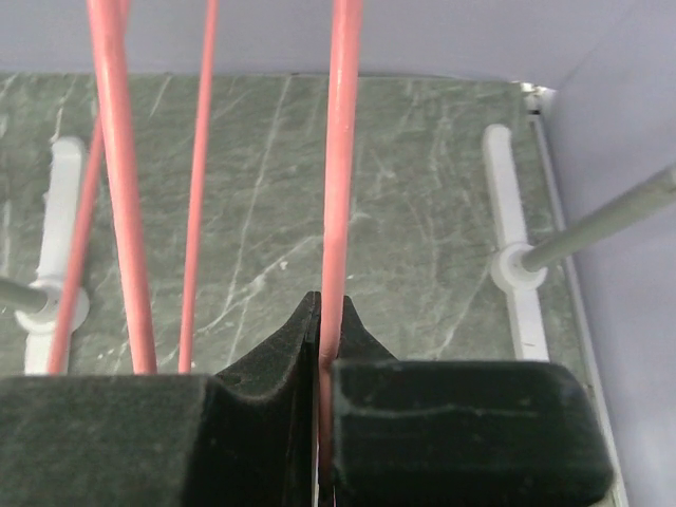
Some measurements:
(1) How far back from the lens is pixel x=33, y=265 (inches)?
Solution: Pixel x=33, y=265 sits about 17.2 inches away.
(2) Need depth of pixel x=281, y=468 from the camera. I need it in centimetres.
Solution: I'd say 6.0 centimetres.
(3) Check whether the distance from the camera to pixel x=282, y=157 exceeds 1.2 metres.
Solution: No.
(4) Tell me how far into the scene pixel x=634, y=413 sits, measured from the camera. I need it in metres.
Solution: The camera is 0.464 metres from pixel x=634, y=413.
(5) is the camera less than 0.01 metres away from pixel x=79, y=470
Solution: No.
